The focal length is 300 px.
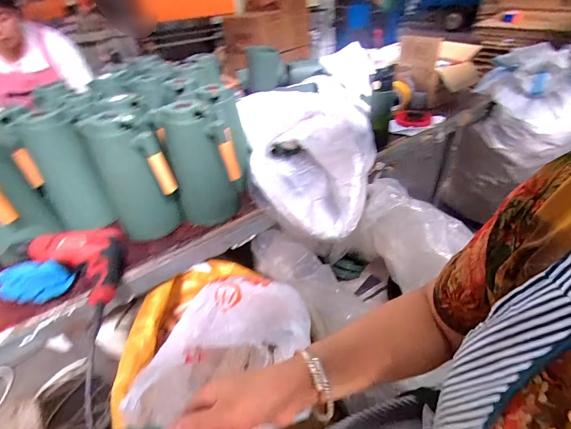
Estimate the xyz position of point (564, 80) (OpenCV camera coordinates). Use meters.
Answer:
(1.026, -0.492, 1.064)

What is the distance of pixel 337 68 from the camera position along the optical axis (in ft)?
4.220

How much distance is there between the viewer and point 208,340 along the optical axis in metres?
0.584

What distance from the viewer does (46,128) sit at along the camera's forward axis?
654 millimetres

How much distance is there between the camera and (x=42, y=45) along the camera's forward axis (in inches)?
54.06

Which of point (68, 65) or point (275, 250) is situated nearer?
point (275, 250)

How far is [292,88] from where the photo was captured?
1133mm

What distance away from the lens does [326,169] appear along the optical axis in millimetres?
787

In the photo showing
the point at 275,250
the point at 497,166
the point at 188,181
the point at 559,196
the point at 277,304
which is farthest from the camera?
the point at 497,166

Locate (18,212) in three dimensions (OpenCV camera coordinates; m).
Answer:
(-0.526, -0.003, 0.635)

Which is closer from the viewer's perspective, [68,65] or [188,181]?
[188,181]

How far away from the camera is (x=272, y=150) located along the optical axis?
0.945 m

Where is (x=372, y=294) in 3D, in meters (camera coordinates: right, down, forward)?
(0.295, 0.269, 1.002)

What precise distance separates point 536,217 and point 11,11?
1.814 m

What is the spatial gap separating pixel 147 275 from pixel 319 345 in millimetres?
437

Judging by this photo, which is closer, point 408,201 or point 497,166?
point 408,201

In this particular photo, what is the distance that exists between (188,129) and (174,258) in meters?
0.267

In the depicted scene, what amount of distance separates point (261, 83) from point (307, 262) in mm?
1028

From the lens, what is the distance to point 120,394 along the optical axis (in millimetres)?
595

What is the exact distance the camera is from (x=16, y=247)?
64.0 centimetres

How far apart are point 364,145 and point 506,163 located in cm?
76.2

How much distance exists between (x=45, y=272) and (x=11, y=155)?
0.266m

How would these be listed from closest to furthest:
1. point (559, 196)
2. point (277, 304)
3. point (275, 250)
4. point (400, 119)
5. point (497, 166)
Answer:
1. point (559, 196)
2. point (277, 304)
3. point (275, 250)
4. point (400, 119)
5. point (497, 166)
